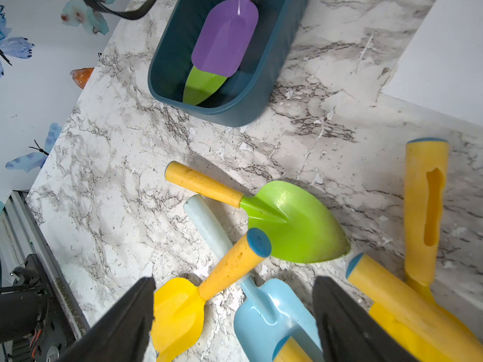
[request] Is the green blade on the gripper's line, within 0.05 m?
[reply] No.
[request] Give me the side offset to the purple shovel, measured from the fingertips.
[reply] 0.006 m to the left.
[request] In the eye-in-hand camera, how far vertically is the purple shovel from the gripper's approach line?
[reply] 0.105 m up.
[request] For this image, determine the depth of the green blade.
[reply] 0.304 m.
